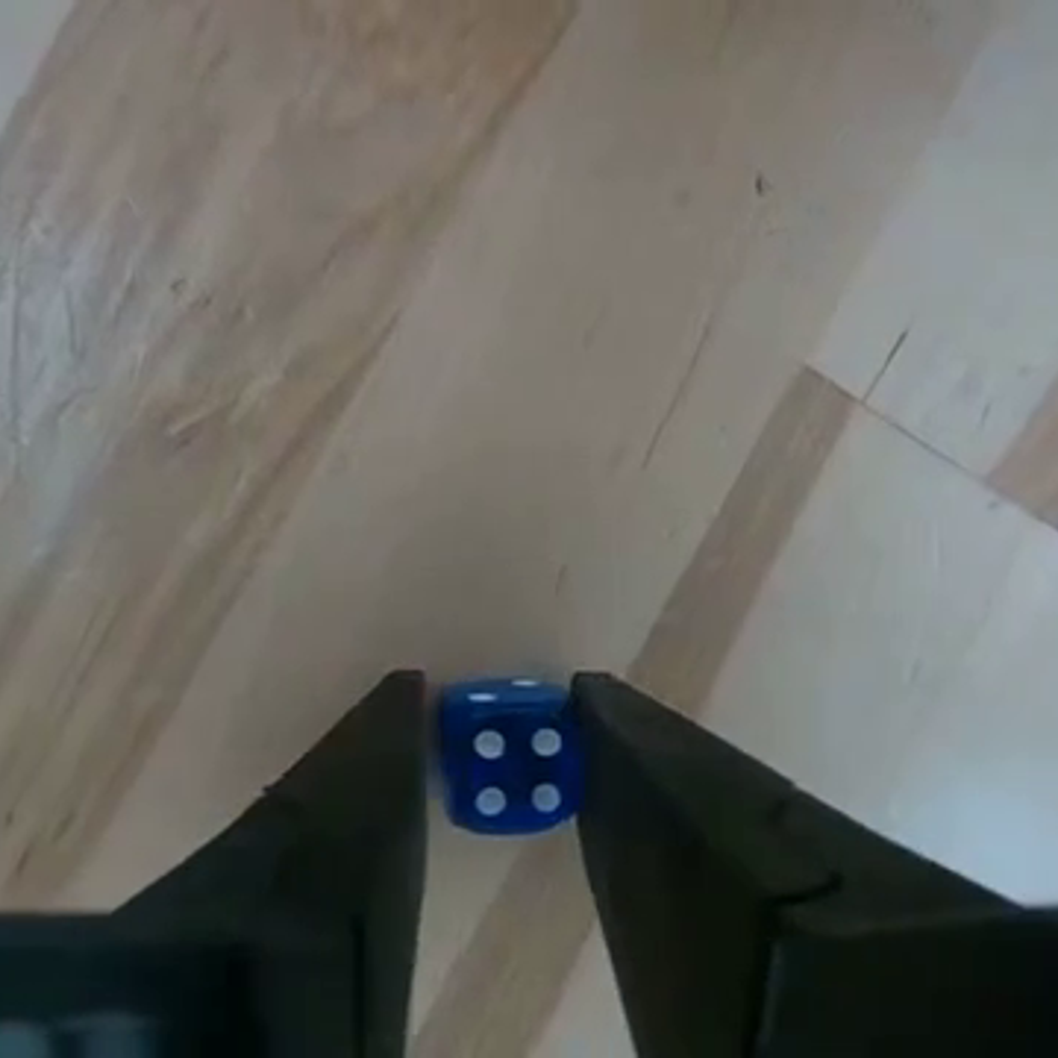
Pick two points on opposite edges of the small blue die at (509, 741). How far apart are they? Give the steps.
Real span: about 1.7 cm
Edges: (509, 680), (509, 833)
Span in pixels = 833 - 680 = 153 px
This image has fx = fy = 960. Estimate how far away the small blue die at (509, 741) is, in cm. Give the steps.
Distance from the camera = focal length * real span / span in pixels = 960 * 1.7 / 153 = 10.7 cm
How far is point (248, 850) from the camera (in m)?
0.065
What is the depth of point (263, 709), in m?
0.107
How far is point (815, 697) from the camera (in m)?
0.115
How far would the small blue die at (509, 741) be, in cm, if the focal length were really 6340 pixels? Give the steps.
Distance from the camera = focal length * real span / span in pixels = 6340 * 1.7 / 153 = 70.4 cm
